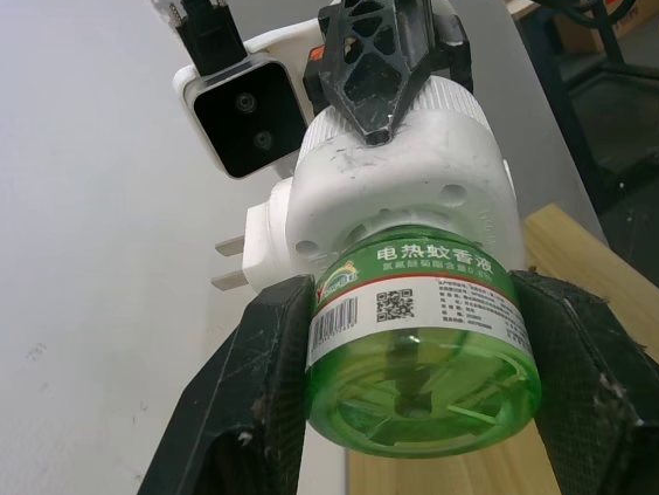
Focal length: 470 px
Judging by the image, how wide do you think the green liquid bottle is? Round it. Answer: Something like 4 cm.
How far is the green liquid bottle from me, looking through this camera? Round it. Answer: It's roughly 7 cm from the lens.
